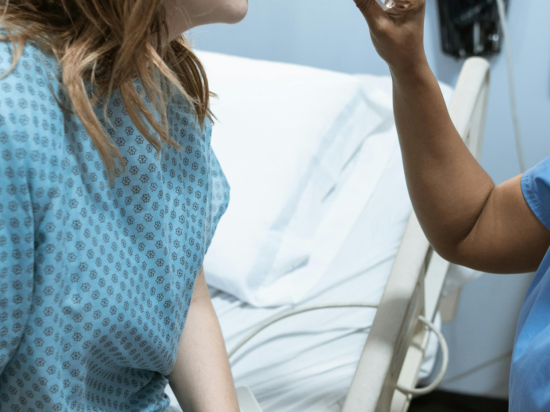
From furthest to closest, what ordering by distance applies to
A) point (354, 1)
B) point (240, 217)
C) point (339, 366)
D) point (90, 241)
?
point (240, 217) > point (339, 366) > point (354, 1) > point (90, 241)

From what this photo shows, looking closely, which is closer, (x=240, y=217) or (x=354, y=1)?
(x=354, y=1)

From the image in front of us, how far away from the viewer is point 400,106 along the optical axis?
4.13ft

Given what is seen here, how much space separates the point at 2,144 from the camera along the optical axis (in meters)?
0.82

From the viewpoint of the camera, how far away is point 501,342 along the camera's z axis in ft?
8.09

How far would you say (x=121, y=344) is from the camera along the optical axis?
3.17 ft

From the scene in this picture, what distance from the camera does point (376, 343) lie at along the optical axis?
125 centimetres

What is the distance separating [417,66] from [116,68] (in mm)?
456

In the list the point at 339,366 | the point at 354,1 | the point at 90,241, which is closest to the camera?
the point at 90,241

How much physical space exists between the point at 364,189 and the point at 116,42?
1163 millimetres

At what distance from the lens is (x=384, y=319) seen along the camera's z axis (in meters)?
1.29

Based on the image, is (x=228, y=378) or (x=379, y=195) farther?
(x=379, y=195)

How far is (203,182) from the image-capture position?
1089 millimetres

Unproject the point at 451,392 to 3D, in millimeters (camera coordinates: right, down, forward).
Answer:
(477, 503, 2568)

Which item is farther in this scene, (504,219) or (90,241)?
(504,219)

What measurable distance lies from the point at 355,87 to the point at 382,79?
17 centimetres

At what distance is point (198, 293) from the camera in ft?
4.12

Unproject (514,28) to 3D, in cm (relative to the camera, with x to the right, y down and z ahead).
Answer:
(57, -42, 222)

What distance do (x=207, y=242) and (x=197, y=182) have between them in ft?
0.28

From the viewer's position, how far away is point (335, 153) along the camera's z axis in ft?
6.70

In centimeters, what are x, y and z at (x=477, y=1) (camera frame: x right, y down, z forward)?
(47, -47, 216)

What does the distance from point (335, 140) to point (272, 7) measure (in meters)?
0.53

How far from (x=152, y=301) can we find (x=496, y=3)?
4.76ft
